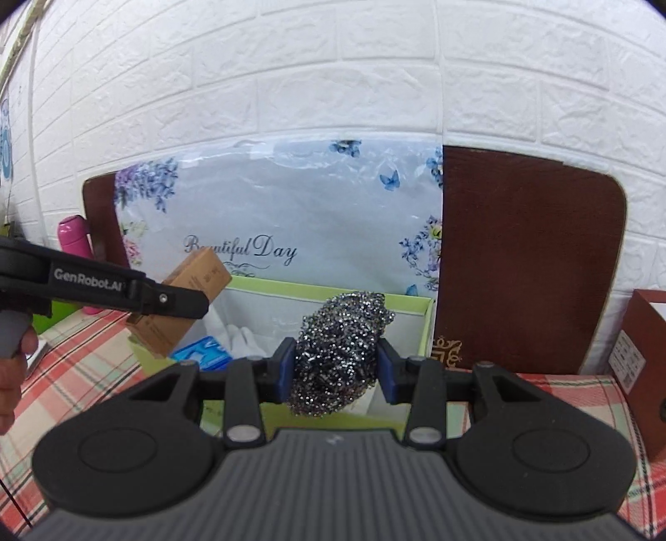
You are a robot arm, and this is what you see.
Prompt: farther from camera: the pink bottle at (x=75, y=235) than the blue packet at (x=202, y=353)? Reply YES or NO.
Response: YES.

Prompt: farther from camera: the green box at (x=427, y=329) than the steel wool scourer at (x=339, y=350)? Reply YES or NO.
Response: YES.

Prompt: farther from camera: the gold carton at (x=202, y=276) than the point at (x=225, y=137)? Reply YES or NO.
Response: NO.

